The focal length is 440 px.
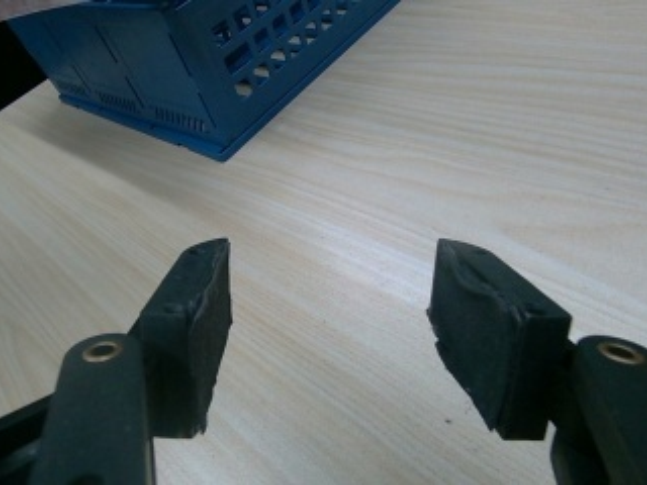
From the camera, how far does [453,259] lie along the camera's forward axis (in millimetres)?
91

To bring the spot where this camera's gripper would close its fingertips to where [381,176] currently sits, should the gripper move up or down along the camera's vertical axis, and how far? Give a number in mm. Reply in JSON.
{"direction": "up", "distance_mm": 41}

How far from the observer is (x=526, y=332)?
0.070 metres

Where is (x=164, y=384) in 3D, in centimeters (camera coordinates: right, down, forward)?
(-2.6, 2.4, 7.1)

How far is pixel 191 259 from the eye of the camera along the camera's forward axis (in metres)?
0.089

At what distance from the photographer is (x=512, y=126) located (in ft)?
0.780

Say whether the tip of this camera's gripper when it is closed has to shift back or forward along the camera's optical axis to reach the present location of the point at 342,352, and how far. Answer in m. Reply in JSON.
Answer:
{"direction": "forward", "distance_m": 0.064}

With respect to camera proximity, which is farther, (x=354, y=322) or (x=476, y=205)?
(x=476, y=205)

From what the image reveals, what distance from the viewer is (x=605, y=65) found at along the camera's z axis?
252 millimetres

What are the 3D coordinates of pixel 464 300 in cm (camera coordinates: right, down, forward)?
(2.7, 1.1, 8.6)

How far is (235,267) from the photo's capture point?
0.218 meters

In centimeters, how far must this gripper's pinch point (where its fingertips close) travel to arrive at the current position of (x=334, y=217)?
11.4

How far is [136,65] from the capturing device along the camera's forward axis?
27.0 centimetres

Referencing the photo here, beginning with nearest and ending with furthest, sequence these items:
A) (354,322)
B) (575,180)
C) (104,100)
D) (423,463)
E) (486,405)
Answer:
(486,405)
(423,463)
(354,322)
(575,180)
(104,100)

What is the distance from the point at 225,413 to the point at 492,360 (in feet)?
0.406

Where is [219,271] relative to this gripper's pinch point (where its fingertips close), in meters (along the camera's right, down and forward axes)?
(-0.022, -0.001, -0.025)

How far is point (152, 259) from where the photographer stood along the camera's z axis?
0.772 feet

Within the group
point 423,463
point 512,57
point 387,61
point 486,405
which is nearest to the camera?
point 486,405

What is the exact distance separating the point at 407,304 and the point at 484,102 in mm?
140

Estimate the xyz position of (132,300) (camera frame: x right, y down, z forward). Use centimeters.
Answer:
(-9.9, 3.0, 22.0)

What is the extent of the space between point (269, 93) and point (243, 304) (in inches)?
6.15

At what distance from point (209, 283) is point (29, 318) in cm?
20.6

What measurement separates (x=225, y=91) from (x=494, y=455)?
229mm

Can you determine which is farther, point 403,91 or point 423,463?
point 403,91

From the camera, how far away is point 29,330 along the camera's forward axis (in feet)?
0.730

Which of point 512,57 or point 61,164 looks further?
point 61,164

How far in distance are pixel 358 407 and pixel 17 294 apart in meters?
0.210
